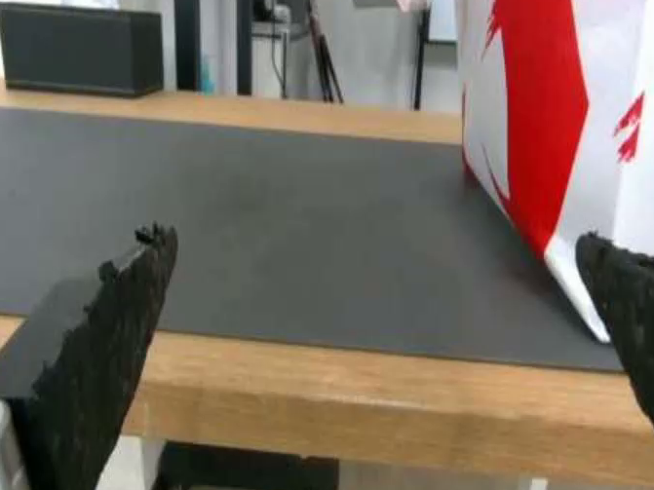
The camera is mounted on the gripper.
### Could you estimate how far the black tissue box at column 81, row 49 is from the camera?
70.6cm

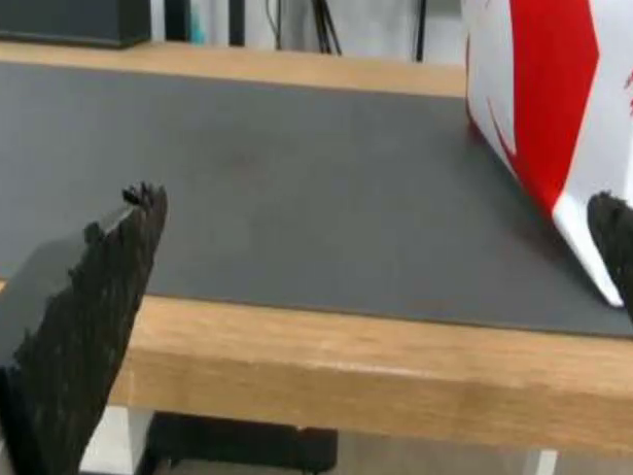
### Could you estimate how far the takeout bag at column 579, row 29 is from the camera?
22.6cm

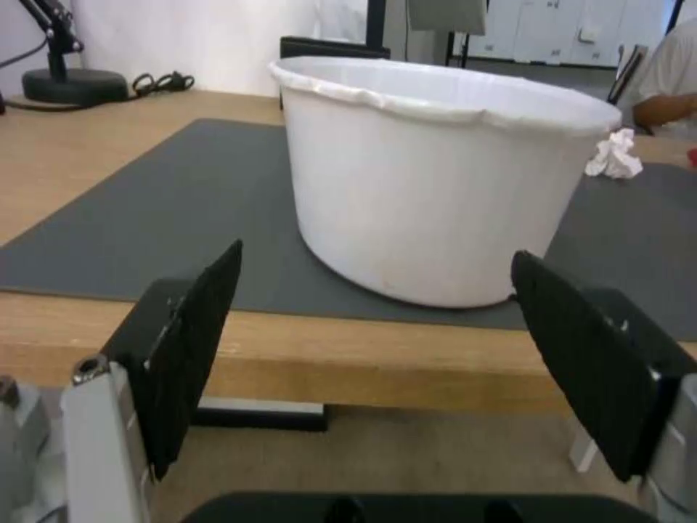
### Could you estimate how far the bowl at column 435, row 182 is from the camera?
17.4cm

